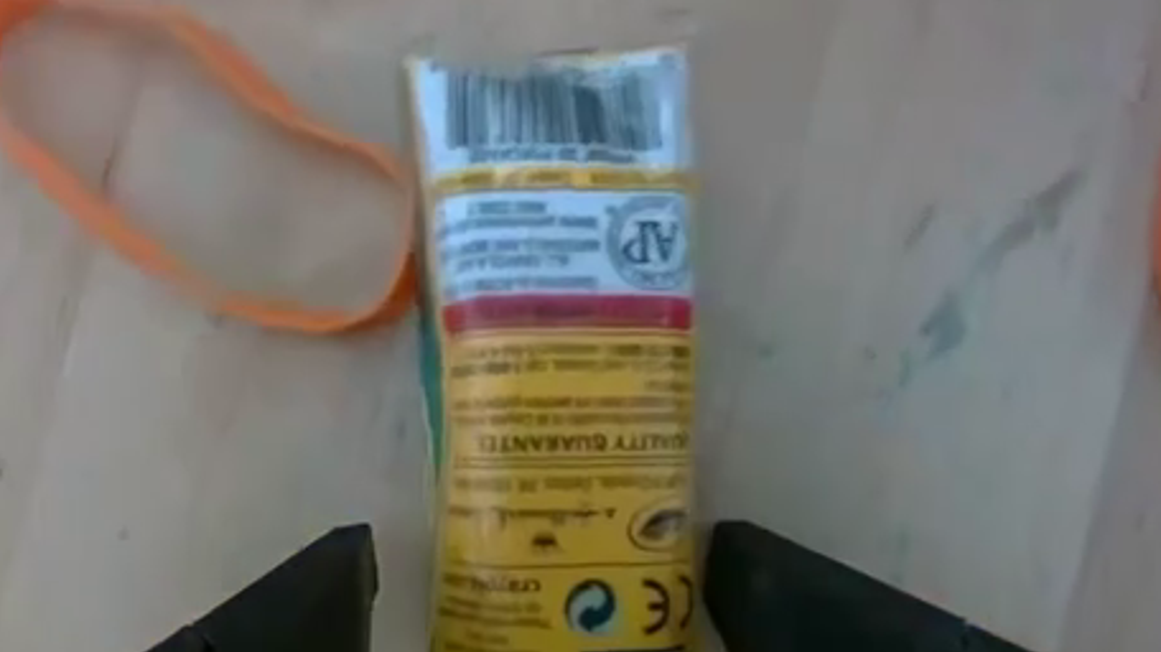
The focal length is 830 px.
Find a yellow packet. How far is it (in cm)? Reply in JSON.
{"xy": [558, 449], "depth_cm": 8.5}
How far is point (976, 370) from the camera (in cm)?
9.3
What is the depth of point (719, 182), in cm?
9.5
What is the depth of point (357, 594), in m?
0.09
